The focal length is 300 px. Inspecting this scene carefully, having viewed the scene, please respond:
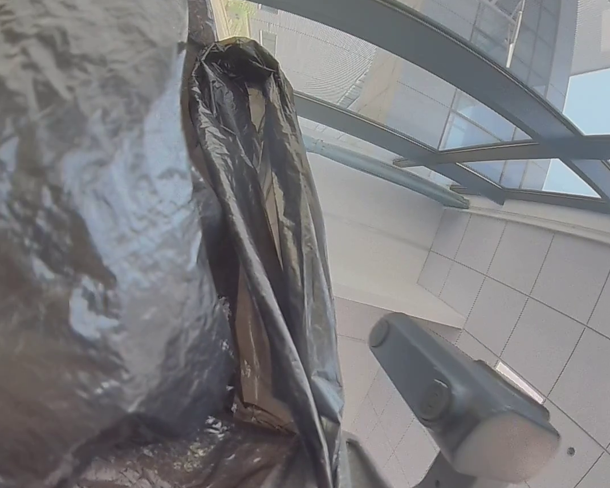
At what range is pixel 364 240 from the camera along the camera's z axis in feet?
11.29

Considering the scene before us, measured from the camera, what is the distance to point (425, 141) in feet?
7.63

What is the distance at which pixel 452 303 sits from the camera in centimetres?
289.8

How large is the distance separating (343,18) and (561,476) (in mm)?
2803

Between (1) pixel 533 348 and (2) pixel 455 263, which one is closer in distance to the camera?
(1) pixel 533 348

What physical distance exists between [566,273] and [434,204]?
192.7cm

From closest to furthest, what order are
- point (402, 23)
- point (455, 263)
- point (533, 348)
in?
point (402, 23) → point (533, 348) → point (455, 263)

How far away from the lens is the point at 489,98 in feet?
3.35

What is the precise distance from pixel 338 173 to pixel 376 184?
0.47 meters

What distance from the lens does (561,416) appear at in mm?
1382

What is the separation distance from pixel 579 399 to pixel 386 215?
8.674ft

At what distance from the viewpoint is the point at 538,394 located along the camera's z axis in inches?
63.80

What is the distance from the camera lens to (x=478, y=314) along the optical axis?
2498mm

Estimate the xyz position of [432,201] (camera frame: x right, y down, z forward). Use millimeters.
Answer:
(1566, -549, 3484)

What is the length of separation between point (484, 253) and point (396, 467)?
2.66 m

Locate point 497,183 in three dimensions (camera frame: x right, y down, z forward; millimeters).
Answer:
(1845, -626, 2538)

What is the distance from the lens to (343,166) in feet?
10.82

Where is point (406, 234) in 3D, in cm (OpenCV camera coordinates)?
(122.3, -13.6, 349.9)

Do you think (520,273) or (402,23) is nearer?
(402,23)

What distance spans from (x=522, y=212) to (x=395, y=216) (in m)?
1.46

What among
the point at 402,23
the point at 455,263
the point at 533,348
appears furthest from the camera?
the point at 455,263

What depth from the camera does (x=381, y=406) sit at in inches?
138.33
